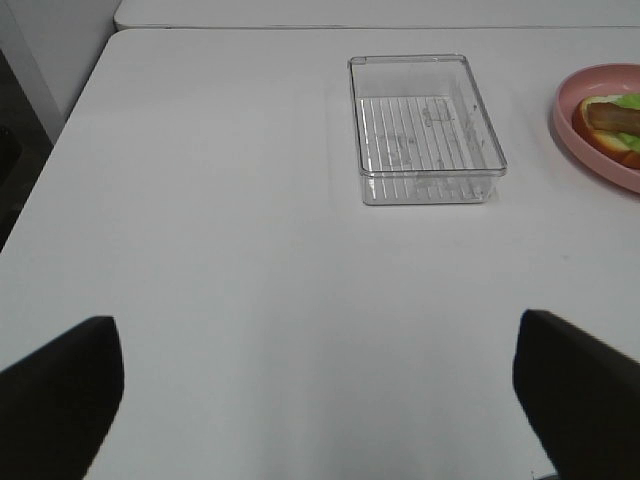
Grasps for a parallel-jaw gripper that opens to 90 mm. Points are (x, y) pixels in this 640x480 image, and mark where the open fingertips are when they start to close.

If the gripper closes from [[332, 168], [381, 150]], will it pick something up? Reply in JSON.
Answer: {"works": true}

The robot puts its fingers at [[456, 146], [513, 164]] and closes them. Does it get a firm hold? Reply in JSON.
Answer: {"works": true}

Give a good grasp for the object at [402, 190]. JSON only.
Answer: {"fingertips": [[448, 121], [492, 116]]}

